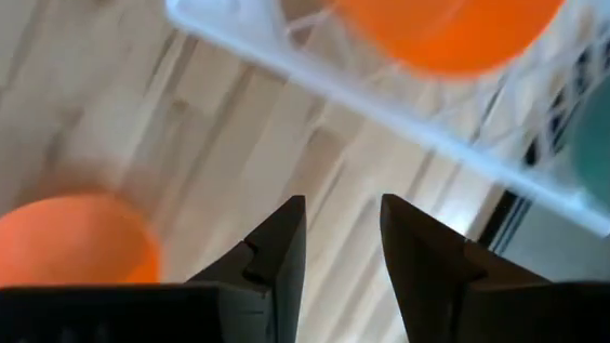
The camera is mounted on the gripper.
[request] With a tolerance of 1 in, is the gripper pointed at the white lattice tray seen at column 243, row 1? Yes or no?
[reply] No
[request] Compared with the jaws, is the orange bowl seen at column 75, row 239 on the left or the right?
[reply] Left
[request] wrist view, how much up or down to line the jaws with the orange bowl seen at column 75, row 239?
[reply] Down by 4.4 in
[request] Suppose you drive the end effector forward by 3.4 in. Would you still come up short of the orange bowl seen at column 75, row 239? Yes or no?
[reply] Yes
[request] How far is it, along the gripper's heading, from the fingertips to the white lattice tray?
[reply] 2.6 in
